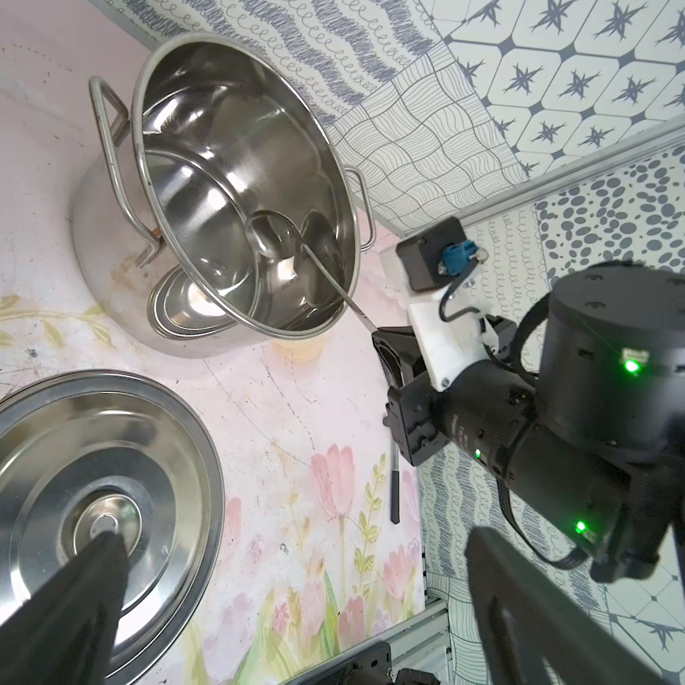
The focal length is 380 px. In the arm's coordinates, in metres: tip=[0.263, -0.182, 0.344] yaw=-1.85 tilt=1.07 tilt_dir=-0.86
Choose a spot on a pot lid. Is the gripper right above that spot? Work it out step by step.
Pot lid: pixel (92, 455)
Spot straight below the gripper: (18, 508)
Offset right in the picture ≈ 0.047 m
Offset up in the picture ≈ 0.039 m
Picture right, in the arm's axes = (cos(yaw), sin(yaw)) = (cos(-1.85), sin(-1.85)) = (-0.276, -0.961)
Picture up, in the arm's axes = (-sin(yaw), cos(yaw)) = (0.961, -0.276)
Move = offset right × picture right + offset up × picture up = 0.047 × (-0.276, -0.961) + 0.039 × (0.961, -0.276) = (0.025, -0.056) m
Target = tip + move = (0.263, -0.182) + (0.025, -0.056) = (0.288, -0.238) m
Length of the move = √(0.025² + (-0.056)²) = 0.061 m
Lined up (within 0.02 m)? 0.061 ≥ 0.02, so no
